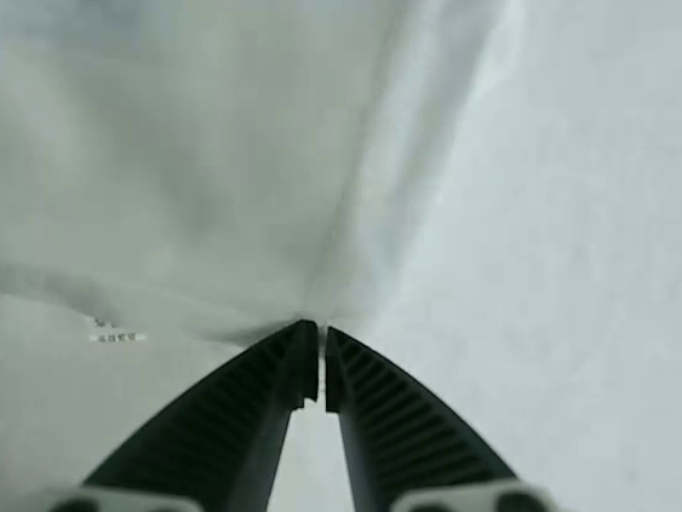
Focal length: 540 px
### How far does the camera sit from the surface at column 334, row 61?
129 millimetres

### How much distance separates the camera from the white shirt near column 189, row 153?
133 millimetres

### What's the camera depth reading for the surface at column 32, row 254?
138 millimetres

### depth from camera for the surface at column 441, row 84
131 millimetres

